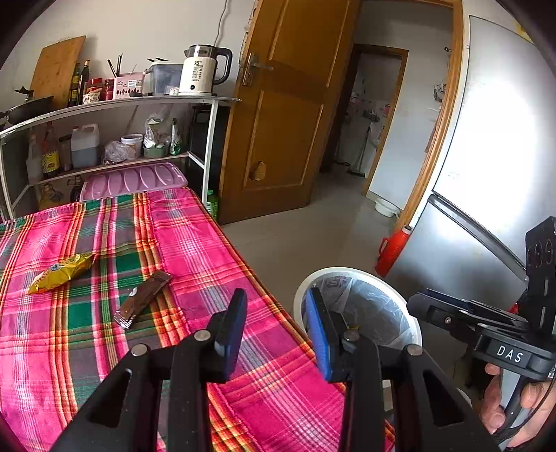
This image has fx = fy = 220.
Question: Is there a metal shelf rack in this image?
Answer: yep

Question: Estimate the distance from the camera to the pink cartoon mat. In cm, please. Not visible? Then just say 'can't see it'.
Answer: can't see it

Question: Find the kettle. Give the pixel, then the depth in cm. Not visible? Then just say 'can't see it'.
Answer: column 203, row 69, 65.6 cm

Question: The point at column 300, row 113 and the point at column 384, row 129: which is further from the camera?
Answer: point at column 384, row 129

